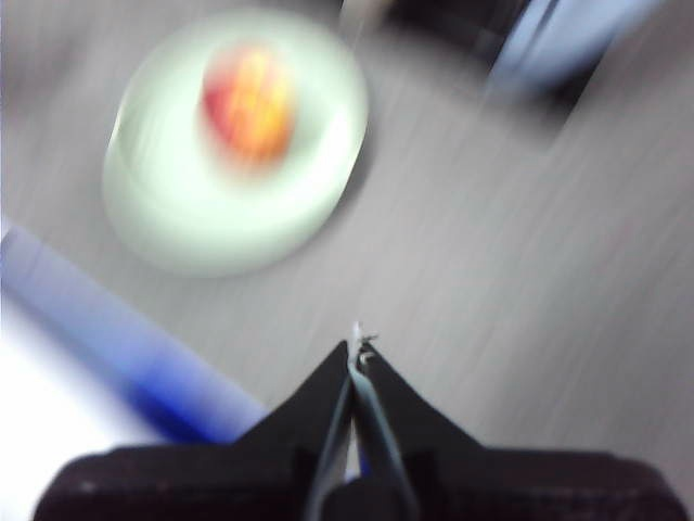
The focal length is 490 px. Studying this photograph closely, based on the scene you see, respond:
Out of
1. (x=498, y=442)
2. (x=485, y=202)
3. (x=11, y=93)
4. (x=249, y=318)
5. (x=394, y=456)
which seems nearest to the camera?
(x=394, y=456)

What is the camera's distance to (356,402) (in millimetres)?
113

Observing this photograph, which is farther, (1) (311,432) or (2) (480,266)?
(2) (480,266)

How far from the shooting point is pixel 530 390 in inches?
13.52

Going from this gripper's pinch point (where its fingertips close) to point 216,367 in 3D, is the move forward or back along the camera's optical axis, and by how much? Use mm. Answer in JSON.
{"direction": "forward", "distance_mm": 216}

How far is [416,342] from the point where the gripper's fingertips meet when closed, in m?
0.23

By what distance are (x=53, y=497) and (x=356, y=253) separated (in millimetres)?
335

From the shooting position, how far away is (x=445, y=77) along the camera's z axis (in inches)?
17.64

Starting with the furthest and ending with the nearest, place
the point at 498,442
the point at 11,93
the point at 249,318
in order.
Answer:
the point at 11,93
the point at 249,318
the point at 498,442

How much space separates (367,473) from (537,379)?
274 mm

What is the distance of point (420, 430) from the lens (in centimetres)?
8.5

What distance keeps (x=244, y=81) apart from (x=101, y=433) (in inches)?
10.29

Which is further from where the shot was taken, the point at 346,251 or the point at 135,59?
the point at 135,59

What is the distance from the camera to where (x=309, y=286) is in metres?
0.37

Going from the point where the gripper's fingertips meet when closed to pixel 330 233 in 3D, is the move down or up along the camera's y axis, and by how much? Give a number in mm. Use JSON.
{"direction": "up", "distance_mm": 46}

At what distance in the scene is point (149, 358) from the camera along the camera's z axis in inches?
13.86

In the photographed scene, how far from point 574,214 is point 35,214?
43.5cm

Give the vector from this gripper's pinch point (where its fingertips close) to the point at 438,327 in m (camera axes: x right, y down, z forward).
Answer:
(0.062, 0.025, 0.228)

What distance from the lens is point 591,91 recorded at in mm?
441

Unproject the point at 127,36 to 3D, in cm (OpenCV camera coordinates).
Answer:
(-21.8, -21.2, 46.9)

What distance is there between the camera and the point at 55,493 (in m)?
0.05

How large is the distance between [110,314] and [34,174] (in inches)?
5.89

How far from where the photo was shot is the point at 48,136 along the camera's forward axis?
1.398 ft

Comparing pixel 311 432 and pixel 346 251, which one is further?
pixel 346 251

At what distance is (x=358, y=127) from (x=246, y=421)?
0.24 m

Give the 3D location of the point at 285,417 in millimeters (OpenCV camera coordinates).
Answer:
(-13, 29, 88)

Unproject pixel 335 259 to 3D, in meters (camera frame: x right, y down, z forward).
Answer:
(-0.016, 0.001, 0.383)
